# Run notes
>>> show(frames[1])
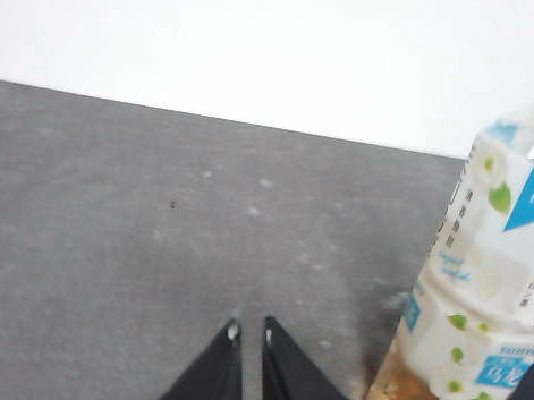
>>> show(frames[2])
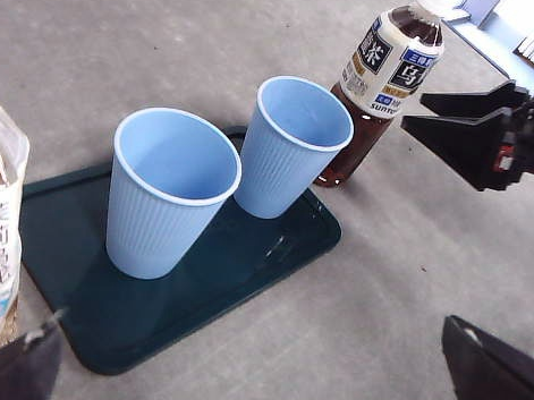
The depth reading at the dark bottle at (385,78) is 434 millimetres.
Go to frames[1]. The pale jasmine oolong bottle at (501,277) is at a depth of 214 millimetres.
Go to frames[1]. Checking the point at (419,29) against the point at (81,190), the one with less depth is the point at (81,190).
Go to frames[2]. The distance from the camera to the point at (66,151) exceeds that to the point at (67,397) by 115 millimetres.
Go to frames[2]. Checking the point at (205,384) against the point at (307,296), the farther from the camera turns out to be the point at (307,296).
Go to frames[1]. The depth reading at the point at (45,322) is 305 millimetres.
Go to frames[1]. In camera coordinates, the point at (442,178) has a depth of 667 millimetres.
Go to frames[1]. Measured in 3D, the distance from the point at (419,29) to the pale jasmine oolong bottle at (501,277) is 515 millimetres.
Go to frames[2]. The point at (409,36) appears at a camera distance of 414 millimetres.
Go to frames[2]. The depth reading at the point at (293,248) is 453 millimetres.
